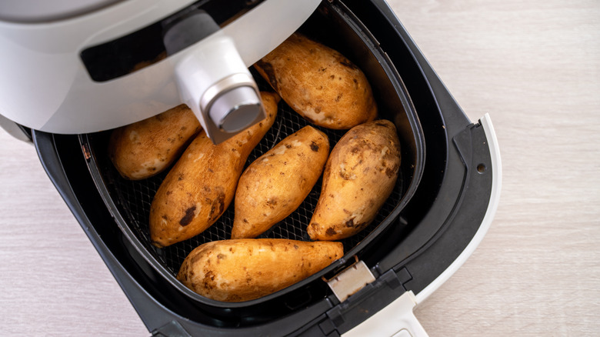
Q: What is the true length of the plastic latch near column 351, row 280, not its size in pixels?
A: roughly 2.7 centimeters
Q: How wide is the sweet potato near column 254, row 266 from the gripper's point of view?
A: roughly 4.1 centimeters
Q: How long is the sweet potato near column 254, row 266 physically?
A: roughly 11.6 centimeters
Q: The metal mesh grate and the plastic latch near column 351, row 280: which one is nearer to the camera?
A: the plastic latch
